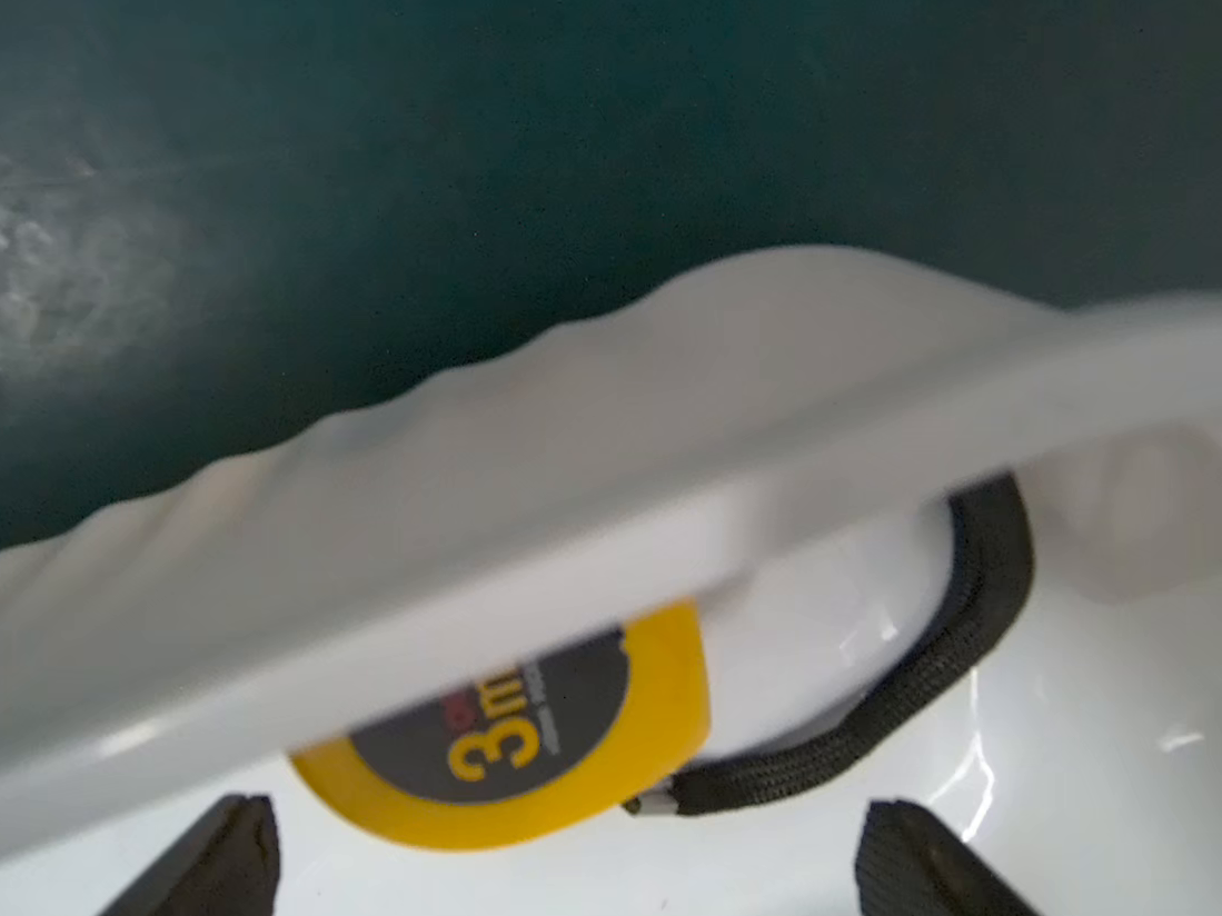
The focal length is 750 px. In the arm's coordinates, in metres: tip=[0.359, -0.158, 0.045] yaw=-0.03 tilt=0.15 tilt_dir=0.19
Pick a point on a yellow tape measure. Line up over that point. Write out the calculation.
Yellow tape measure: pixel (506, 759)
Spot straight below the gripper: (564, 797)
Gap right in the image: about -0.007 m
Gap up in the image: about 0.009 m
Image right, in the arm's axes = (cos(yaw), sin(yaw)) = (cos(-0.03), sin(-0.03)) = (1.000, -0.030)
Image up, in the arm's axes = (-sin(yaw), cos(yaw)) = (0.030, 1.000)
Move = gap right * image right + gap up * image up = -0.007 * (1.000, -0.030) + 0.009 * (0.030, 1.000) = (-0.007, 0.009) m
Goal = tip + move = (0.359, -0.158) + (-0.007, 0.009) = (0.352, -0.149) m
Length of the move = sqrt((-0.007)^2 + 0.009^2) = 0.011 m
Lined up already (within 0.02 m)? 0.011 < 0.02, so yes
